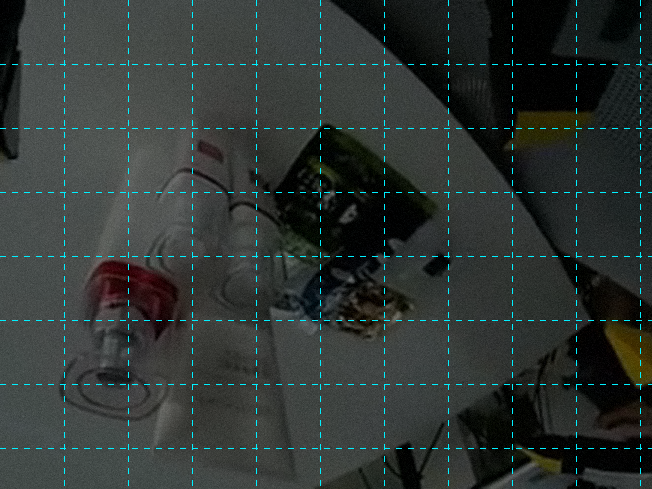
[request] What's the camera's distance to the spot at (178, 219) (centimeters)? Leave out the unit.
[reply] 14.9
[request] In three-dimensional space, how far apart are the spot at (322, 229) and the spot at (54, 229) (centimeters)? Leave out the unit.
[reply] 19.5
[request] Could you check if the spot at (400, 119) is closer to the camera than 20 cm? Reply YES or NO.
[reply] NO
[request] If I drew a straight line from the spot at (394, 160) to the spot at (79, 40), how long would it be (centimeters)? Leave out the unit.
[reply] 21.0
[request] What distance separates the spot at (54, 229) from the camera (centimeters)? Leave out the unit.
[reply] 25.1
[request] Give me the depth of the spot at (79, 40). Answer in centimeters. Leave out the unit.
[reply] 18.3
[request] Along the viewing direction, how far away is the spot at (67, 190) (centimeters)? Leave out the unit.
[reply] 23.7
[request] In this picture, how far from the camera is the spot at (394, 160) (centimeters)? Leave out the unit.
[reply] 27.9
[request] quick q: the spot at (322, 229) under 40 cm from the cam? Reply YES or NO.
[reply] YES
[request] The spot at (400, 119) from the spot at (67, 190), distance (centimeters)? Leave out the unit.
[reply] 22.2
